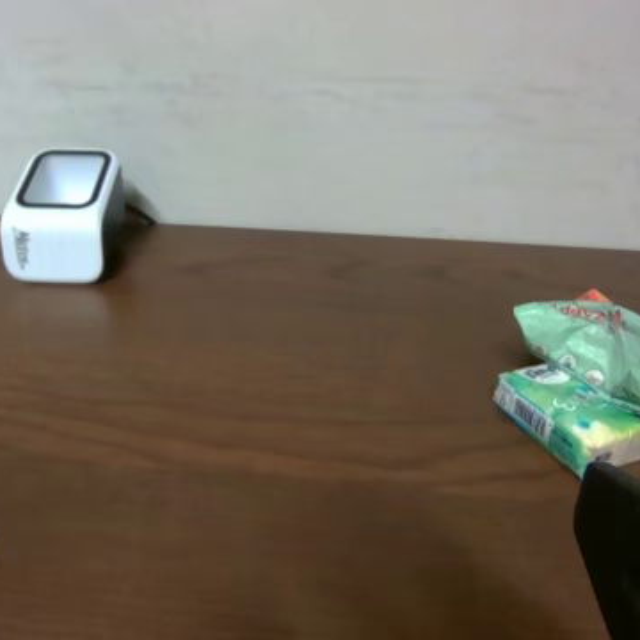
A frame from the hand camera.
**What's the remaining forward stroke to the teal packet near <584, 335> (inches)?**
About 9.5 inches along the axis.

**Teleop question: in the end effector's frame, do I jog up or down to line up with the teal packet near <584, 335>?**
Move the gripper down.

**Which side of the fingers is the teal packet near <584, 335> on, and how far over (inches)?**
Roughly 7.5 inches to the right.

